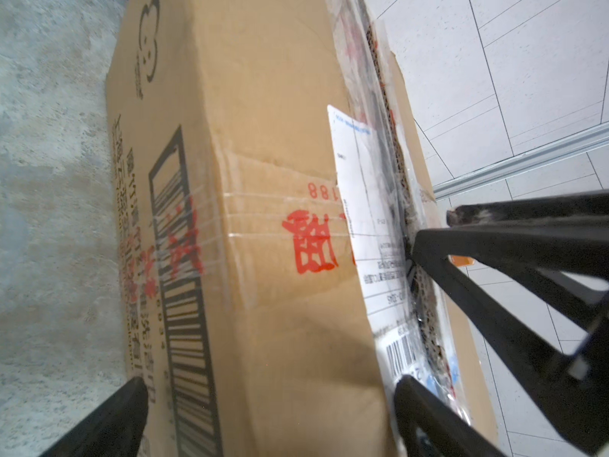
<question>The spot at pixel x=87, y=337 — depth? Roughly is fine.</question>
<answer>12 centimetres</answer>
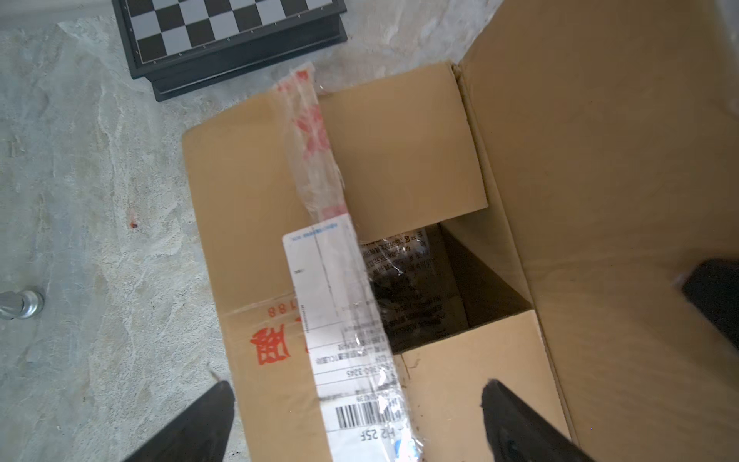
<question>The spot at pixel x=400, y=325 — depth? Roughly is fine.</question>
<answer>29 centimetres</answer>
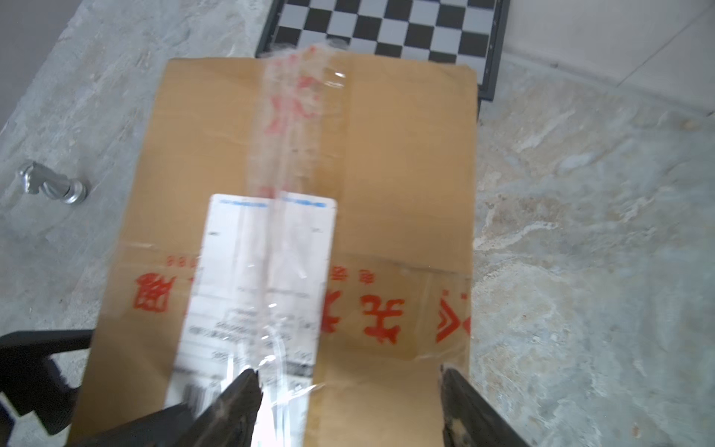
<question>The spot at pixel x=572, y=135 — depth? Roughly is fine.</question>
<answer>27 centimetres</answer>
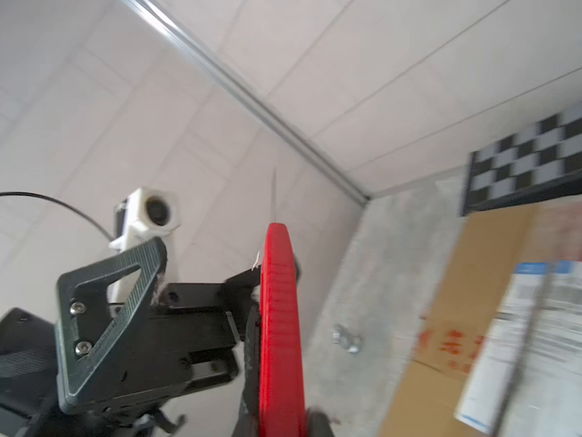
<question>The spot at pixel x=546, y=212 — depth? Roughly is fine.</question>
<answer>30 centimetres</answer>
